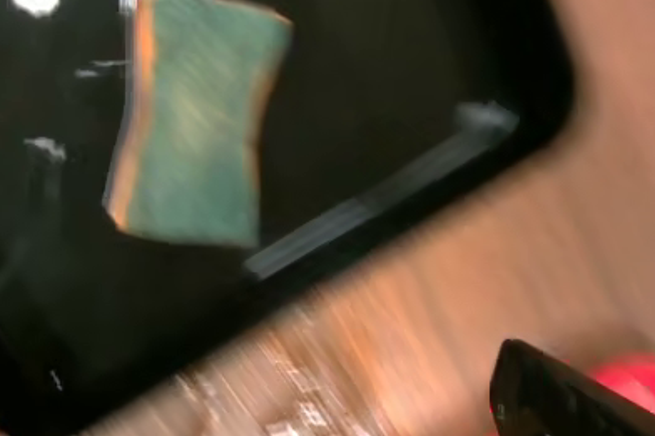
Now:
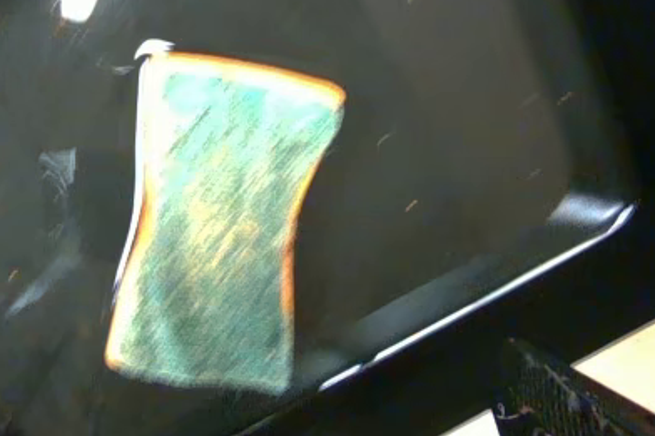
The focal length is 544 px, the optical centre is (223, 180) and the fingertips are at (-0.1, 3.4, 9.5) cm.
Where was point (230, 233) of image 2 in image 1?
[209, 123]
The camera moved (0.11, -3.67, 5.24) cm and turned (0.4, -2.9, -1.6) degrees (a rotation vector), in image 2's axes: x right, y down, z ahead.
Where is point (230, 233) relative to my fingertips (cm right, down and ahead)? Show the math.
Same point in image 1: (209, 123)
Lens distortion: small
With the camera's turn undone = (209, 123) rotated by (-0.4, 2.9, 1.6) degrees = (238, 127)
Shift in y = 127 − 233 = -106 px
Pixels from centre = 127 − 180 = -53 px
Depth = (focal length × move down − pixels from centre × move ahead) / shift = (544 × (-3.67) − (-53) × 5.24) / (-106) = (-1996.48 − (-277.72)) / (-106) = -1718.76 / (-106) = 16.2 cm
Right of the camera = (x − centre x) × depth / focal length = (230 − 223) × 16.2 / 544 = 0.2 cm
Down from the camera = (y − centre y) × depth / focal length = (233 − 180) × 16.2 / 544 = 1.6 cm
From the fingertips = (right, down, depth) − fingertips = (0.2, 1.6, 16.2) − (-0.1, 3.4, 9.5) = (0.3, -1.8, 6.7) cm
Between the fingers? no
